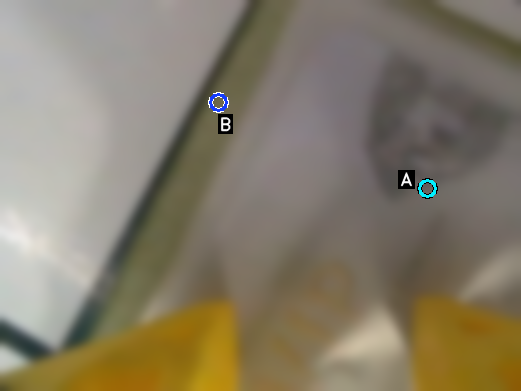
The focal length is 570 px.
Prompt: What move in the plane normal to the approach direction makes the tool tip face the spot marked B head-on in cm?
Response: 1.8 to the left, 3.1 up

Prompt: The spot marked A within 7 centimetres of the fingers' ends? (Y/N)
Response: Y.

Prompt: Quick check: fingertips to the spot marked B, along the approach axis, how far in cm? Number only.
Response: 2.3

